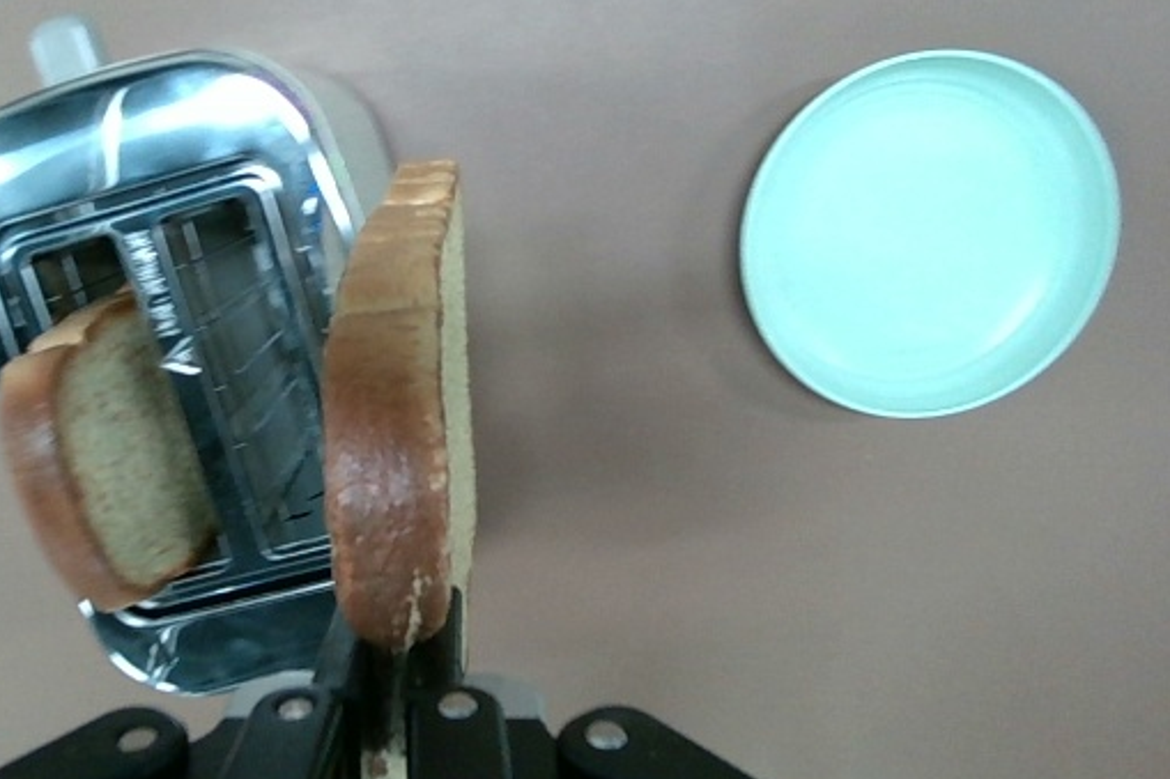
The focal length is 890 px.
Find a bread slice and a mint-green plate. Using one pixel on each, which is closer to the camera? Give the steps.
Bread slice: pixel (95, 437), depth ~ 31.0 cm
Mint-green plate: pixel (934, 214), depth ~ 49.0 cm
Compare the depths: 31.0 < 49.0
Closer to the camera: bread slice
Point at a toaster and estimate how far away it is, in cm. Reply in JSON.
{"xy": [198, 180], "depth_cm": 31.7}
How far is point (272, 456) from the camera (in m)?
0.360
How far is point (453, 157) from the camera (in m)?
0.495
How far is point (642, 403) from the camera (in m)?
0.520
